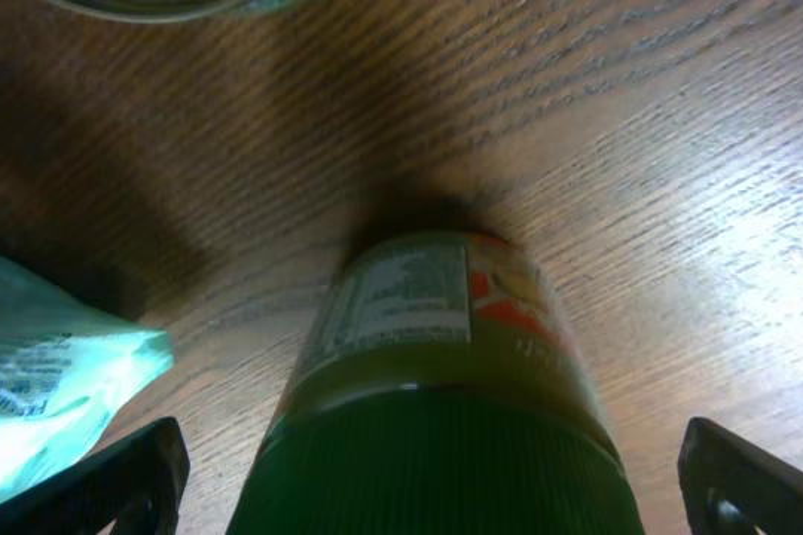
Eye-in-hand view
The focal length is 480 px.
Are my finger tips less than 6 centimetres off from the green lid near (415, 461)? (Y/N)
Y
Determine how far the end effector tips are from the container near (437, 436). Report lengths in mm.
Approximately 36 millimetres.
